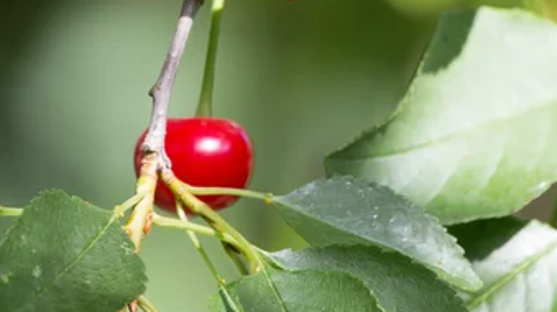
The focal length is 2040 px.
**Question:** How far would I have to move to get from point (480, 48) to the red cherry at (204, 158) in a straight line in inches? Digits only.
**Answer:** 2.4

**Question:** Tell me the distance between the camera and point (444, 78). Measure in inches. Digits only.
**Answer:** 14.3

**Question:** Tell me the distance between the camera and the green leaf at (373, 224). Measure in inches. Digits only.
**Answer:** 12.1

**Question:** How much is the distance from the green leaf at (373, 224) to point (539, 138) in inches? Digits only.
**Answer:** 2.3

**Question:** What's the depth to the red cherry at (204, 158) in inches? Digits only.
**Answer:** 13.3

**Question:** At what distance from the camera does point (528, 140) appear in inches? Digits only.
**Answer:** 14.1

